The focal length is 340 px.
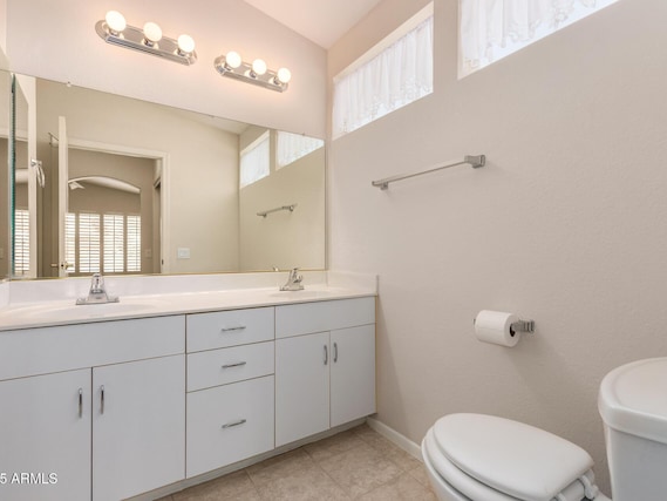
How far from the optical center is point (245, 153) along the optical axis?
218cm

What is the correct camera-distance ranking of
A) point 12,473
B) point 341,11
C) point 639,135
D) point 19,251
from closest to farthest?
point 639,135 < point 12,473 < point 19,251 < point 341,11

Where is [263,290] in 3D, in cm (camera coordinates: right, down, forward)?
(-43, 25, 217)

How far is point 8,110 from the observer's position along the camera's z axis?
152 cm

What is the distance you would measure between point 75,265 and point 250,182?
3.28 ft

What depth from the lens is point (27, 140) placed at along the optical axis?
163cm

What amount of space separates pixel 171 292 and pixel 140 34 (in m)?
1.34

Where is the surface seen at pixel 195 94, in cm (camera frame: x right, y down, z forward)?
(-79, -89, 202)

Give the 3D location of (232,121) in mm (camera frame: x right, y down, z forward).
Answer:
(-609, -785, 2134)

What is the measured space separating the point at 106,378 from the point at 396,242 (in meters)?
1.39

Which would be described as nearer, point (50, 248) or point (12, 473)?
point (12, 473)

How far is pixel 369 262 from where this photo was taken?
205 centimetres

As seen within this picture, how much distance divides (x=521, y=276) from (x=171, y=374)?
1421 mm

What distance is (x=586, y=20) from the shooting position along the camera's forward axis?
1084mm

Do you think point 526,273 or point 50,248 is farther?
point 50,248

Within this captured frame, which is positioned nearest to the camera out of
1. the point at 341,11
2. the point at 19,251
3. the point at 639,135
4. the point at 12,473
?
the point at 639,135

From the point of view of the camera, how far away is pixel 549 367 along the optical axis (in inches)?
46.8

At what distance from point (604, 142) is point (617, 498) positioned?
3.17 feet

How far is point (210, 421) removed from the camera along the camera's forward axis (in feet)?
4.88

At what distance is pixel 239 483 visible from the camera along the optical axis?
61.9 inches

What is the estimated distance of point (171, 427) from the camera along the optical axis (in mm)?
1407

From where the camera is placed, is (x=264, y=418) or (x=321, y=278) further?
(x=321, y=278)

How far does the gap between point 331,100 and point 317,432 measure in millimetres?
2095
